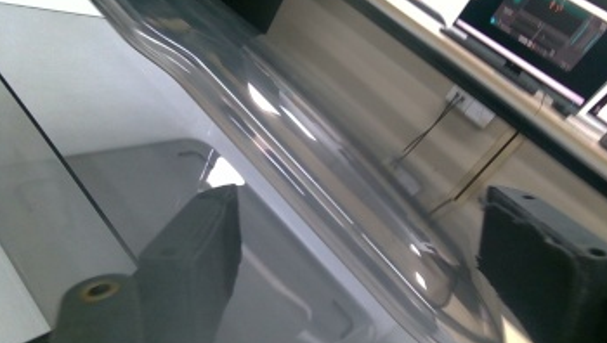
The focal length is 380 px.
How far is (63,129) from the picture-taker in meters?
0.255

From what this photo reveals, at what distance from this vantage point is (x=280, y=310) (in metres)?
0.241

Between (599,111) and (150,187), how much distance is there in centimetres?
159.8

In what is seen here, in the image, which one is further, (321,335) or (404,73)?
(404,73)

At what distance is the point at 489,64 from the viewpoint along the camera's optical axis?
1369 mm

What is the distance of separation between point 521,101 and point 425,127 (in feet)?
1.064

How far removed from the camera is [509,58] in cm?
147.8

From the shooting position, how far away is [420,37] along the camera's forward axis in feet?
3.241

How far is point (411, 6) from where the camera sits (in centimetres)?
177.6

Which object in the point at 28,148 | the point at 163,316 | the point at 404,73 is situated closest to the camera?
the point at 163,316

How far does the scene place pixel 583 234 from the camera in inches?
2.59

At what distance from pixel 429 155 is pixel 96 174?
4.198 feet

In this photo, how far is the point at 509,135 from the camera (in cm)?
122.9

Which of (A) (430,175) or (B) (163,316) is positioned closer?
(B) (163,316)

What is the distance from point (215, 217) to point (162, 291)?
22 mm

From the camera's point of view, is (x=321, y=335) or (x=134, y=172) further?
(x=134, y=172)

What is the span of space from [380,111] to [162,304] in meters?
1.454

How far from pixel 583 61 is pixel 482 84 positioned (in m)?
0.725

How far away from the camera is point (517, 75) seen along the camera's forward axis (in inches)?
57.34

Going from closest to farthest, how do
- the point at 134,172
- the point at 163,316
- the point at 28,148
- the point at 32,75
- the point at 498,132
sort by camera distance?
the point at 163,316, the point at 28,148, the point at 32,75, the point at 134,172, the point at 498,132

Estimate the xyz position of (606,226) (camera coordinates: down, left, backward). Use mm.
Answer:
(172, -957, -1120)

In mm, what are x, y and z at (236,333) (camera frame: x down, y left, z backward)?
(94, 38, -217)

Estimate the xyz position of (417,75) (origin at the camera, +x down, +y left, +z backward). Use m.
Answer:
(-0.347, -0.411, -1.345)
